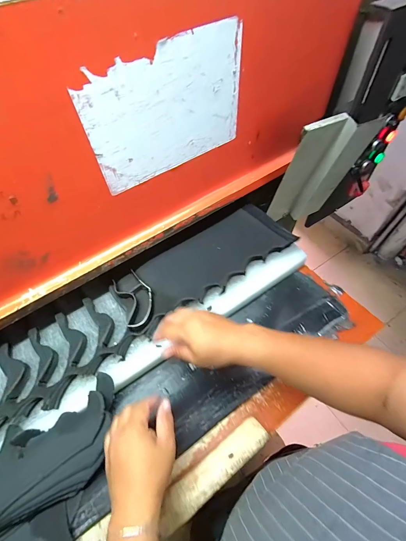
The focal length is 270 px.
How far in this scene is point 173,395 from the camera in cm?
47.2

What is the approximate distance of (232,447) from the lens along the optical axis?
39.0 centimetres

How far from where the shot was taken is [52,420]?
42.6 cm

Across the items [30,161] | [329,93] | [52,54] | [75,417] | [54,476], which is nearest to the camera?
[52,54]

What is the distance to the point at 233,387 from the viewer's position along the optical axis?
45.9 cm

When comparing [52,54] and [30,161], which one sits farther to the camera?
[30,161]

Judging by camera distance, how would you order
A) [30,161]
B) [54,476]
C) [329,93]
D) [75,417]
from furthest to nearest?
[329,93] → [75,417] → [54,476] → [30,161]

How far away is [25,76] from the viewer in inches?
10.68

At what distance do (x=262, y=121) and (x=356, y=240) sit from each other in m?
1.50

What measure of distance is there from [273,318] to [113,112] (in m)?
0.44

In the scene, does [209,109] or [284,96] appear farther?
[284,96]

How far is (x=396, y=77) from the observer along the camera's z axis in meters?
0.55

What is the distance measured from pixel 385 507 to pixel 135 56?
0.47 m

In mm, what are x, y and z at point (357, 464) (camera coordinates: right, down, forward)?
(125, 158, 222)

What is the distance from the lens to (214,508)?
871 mm

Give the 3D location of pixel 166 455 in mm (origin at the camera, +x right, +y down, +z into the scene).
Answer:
(-43, 220, 326)

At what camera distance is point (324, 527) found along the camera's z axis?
197mm

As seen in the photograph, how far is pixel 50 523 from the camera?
0.36 meters

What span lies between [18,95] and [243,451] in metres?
0.51

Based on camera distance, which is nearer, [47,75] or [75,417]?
[47,75]

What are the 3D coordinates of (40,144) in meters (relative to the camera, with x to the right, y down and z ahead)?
(-0.191, -0.148, 0.322)

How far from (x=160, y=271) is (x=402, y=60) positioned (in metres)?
0.62

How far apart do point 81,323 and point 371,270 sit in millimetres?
1861
